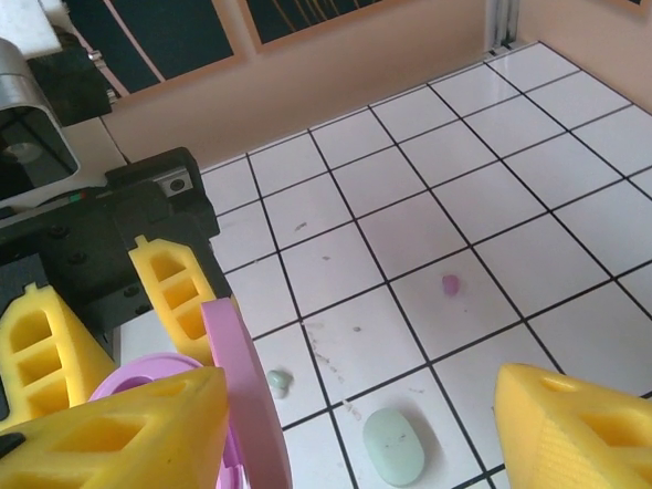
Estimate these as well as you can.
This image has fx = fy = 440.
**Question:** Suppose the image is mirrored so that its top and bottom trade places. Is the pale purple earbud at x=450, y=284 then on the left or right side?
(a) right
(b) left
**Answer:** a

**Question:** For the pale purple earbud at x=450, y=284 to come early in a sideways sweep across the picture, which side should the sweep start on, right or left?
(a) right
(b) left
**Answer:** a

